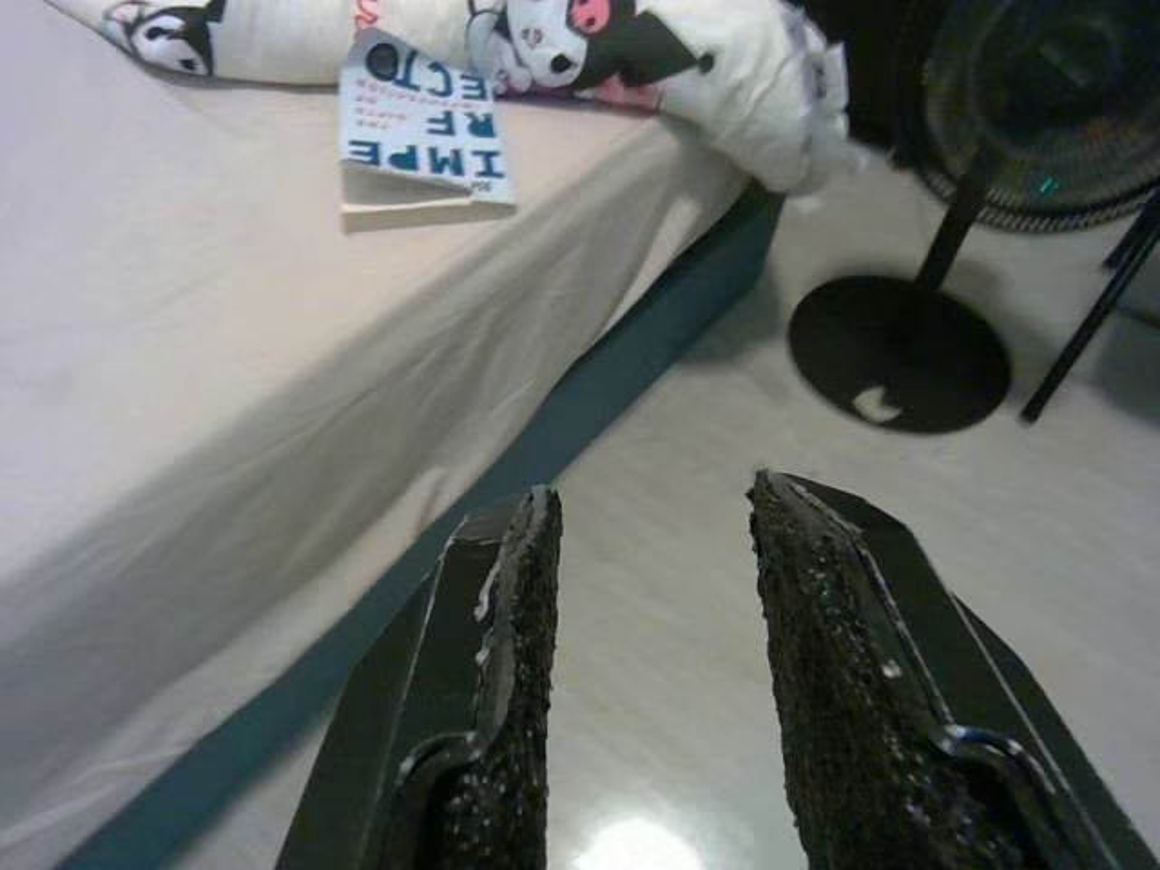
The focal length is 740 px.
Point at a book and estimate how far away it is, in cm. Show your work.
Position in the image: (421, 145)
Opposite edges: (340, 130), (498, 118)
Size in the image = sqrt((498 - 340)**2 + (130 - 118)**2) = 158 px
True size ~ 14.5 cm
Distance from the camera = focal length * true size / size in the image = 740 * 14.5 / 158 = 67.9 cm
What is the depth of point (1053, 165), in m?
0.779
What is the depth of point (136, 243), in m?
0.609
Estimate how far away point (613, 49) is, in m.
0.681
